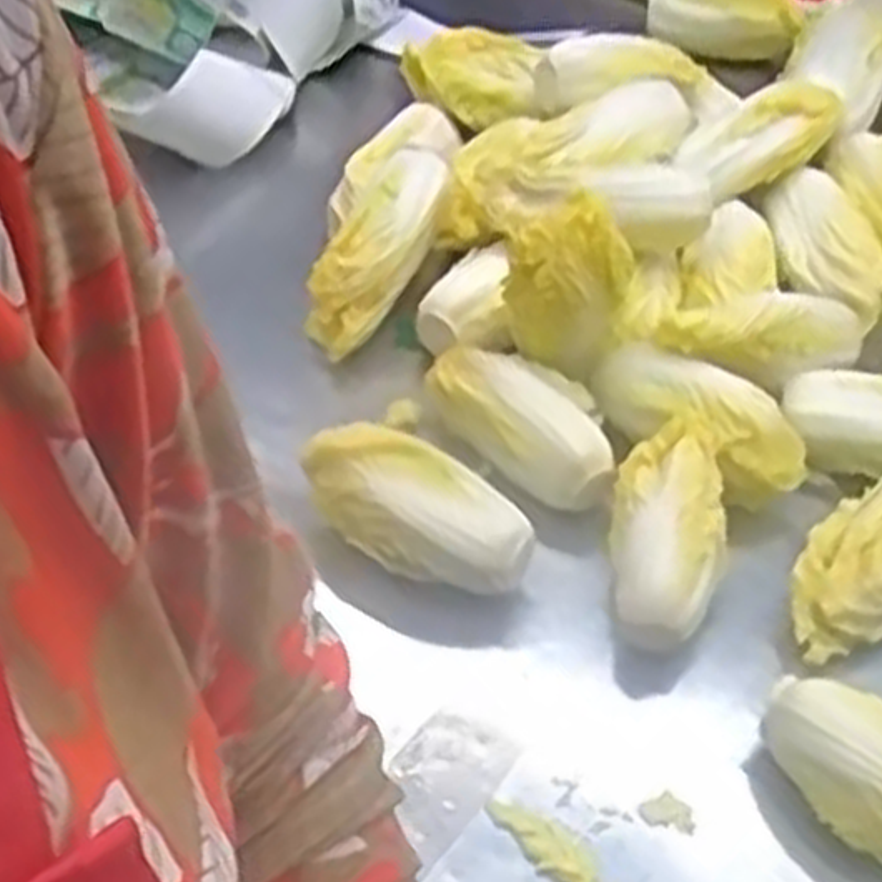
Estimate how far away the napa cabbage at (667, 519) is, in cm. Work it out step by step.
Edges: (667, 422), (667, 651)
True span ≈ 10.7 cm
Apparent span = 651 − 422 = 229 px
Focal length ≈ 1330 px
Distance from the camera = focal length × true span ÷ apparent span = 1330 × 10.7 ÷ 229 = 62.1 cm
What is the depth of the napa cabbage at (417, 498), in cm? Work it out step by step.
Edges: (307, 442), (521, 579)
True span ≈ 12.1 cm
Apparent span = √((521 − 307)² + (579 − 442)²) = 254 px
Distance from the camera = focal length × true span ÷ apparent span = 1330 × 12.1 ÷ 254 = 63.4 cm
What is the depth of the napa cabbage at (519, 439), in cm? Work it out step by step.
Edges: (439, 355), (605, 493)
True span ≈ 10.9 cm
Apparent span = √((605 − 439)² + (493 − 355)²) = 216 px
Distance from the camera = focal length × true span ÷ apparent span = 1330 × 10.9 ÷ 216 = 67.1 cm
